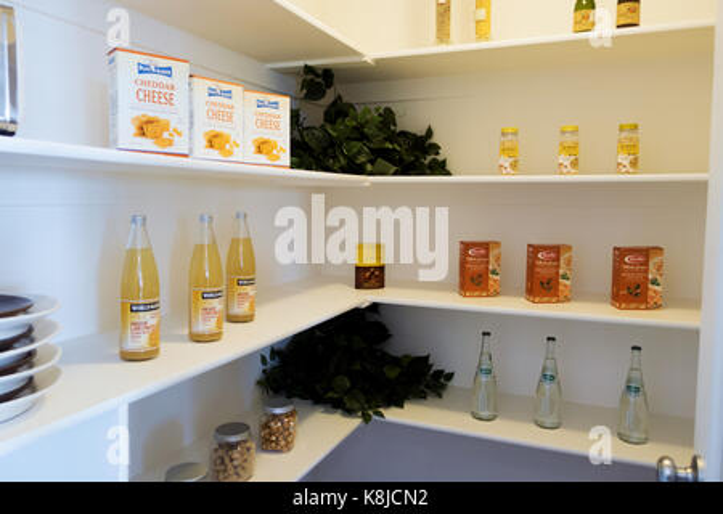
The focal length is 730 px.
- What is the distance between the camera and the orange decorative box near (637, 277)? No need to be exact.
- 6 feet or so.
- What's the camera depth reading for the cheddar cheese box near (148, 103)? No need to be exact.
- 5 feet, roughly.
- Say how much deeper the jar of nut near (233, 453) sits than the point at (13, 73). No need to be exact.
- Roughly 2 feet.
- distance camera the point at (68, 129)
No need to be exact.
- Depth: 5 feet.
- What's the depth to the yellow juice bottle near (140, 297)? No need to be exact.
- It's 5 feet away.
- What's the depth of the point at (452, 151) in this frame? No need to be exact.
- Maybe 7 feet.
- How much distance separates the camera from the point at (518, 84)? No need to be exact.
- I'd say 7 feet.
